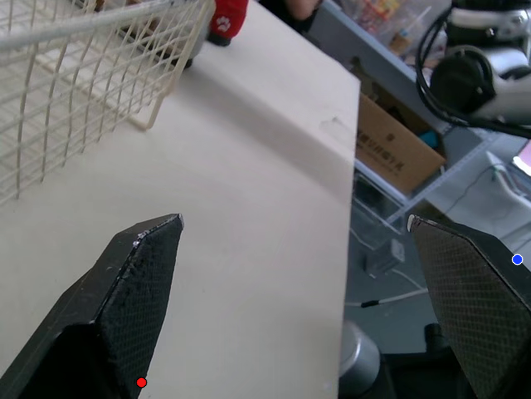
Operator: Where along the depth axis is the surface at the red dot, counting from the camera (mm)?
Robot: 71 millimetres.
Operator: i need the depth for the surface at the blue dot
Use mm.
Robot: 68 millimetres.
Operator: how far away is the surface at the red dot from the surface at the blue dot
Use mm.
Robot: 85 millimetres.
